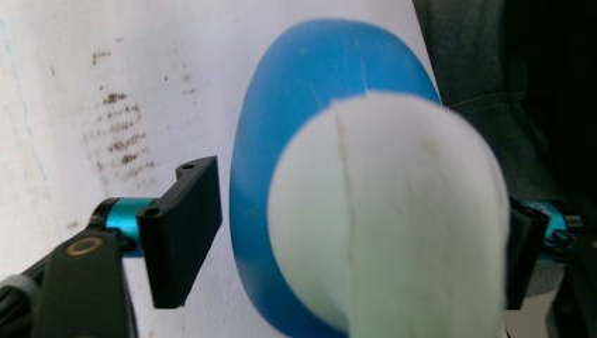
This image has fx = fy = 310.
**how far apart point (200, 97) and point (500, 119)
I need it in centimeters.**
~29.0cm

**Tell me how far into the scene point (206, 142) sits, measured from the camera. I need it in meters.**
~0.225m

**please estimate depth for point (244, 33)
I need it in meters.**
~0.230m

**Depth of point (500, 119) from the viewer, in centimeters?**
~30.9cm

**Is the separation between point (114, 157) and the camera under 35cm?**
Yes

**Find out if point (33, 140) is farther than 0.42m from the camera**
No

